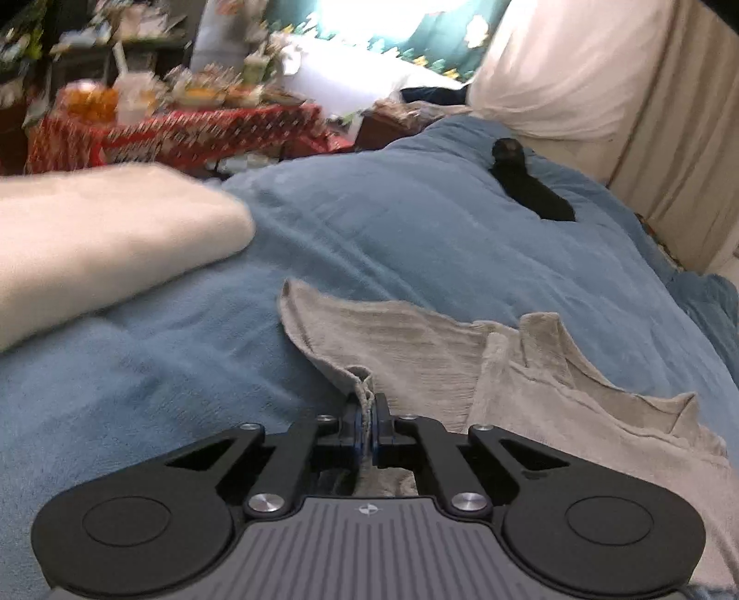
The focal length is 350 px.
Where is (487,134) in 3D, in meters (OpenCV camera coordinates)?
(0.541, -0.865, 1.333)

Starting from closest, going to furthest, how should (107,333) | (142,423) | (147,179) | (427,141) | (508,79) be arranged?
(142,423) < (107,333) < (147,179) < (427,141) < (508,79)

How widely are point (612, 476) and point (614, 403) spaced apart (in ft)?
1.070

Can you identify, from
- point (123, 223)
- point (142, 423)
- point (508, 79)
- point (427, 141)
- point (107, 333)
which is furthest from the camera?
point (508, 79)

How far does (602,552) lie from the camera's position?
0.129ft

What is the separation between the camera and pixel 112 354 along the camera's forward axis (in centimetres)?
12.8

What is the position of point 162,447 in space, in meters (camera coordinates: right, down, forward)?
(-0.078, 0.047, 0.109)

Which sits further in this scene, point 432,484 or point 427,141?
point 427,141

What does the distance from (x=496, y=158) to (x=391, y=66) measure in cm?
135.9

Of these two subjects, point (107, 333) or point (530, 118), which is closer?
point (107, 333)

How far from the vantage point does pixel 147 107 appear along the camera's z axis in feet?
2.424

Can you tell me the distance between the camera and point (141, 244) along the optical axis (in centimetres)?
16.7

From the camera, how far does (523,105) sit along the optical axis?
151.8cm

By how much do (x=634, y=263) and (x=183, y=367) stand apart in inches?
40.29

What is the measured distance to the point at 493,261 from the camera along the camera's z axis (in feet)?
1.546

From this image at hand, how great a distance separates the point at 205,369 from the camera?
15.2cm

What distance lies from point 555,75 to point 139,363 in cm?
222.4

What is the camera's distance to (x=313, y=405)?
0.179 m

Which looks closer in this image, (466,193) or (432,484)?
(432,484)

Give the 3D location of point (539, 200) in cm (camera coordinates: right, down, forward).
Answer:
(58.5, -42.5, 102.2)

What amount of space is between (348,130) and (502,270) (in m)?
2.161

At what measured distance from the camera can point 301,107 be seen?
1317mm

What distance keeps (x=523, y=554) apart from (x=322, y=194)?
43.6 centimetres
